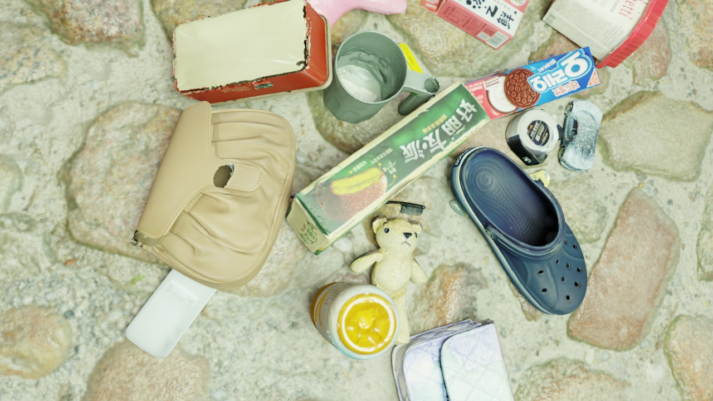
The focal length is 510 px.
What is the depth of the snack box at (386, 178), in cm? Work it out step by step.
Opposite edges: (295, 232), (473, 96)
Real size across the line of sight ~ 26.0 cm
Apparent size = sqrt((473 - 295)**2 + (232 - 96)**2) = 224 px
Distance = focal length * real size / apparent size = 510 * 26.0 / 224 = 59.2 cm
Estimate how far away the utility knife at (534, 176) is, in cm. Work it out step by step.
Opposite edges: (452, 209), (550, 175)
Real size across the line of sight ~ 14.0 cm
Apparent size = sqrt((550 - 452)**2 + (209 - 175)**2) = 104 px
Distance = focal length * real size / apparent size = 510 * 14.0 / 104 = 68.7 cm
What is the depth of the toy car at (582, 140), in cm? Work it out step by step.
Opposite edges: (586, 99), (575, 170)
Real size across the line of sight ~ 10.0 cm
Apparent size = sqrt((586 - 575)**2 + (170 - 99)**2) = 72 px
Distance = focal length * real size / apparent size = 510 * 10.0 / 72 = 70.8 cm
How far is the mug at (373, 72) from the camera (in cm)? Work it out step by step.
Opposite edges: (323, 90), (438, 90)
Real size across the line of sight ~ 13.9 cm
Apparent size = 438 - 323 = 115 px
Distance = focal length * real size / apparent size = 510 * 13.9 / 115 = 61.6 cm
